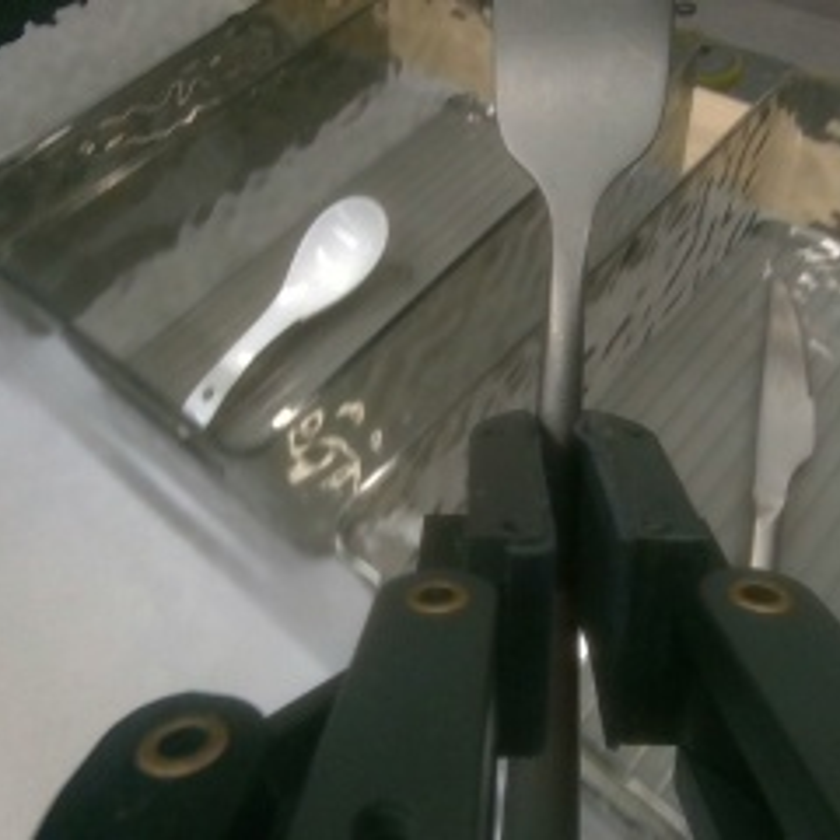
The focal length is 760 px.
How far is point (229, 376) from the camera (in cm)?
31.8
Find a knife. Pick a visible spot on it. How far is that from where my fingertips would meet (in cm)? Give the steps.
Where the fingertips would meet: at (549, 464), depth ≈ 11.2 cm
Knife: at (778, 421), depth ≈ 29.7 cm
Forward = object depth - fingertip depth = 29.7 - 11.2 = 18.5 cm
Right of the fingertips ≈ 10.4 cm
Down from the fingertips ≈ -0.6 cm
Straight-line distance = √(forward² + right² + down²) = √(18.5² + 10.4² + (-0.6)²) = 21.2 cm
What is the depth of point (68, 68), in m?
0.454
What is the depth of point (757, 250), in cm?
34.8
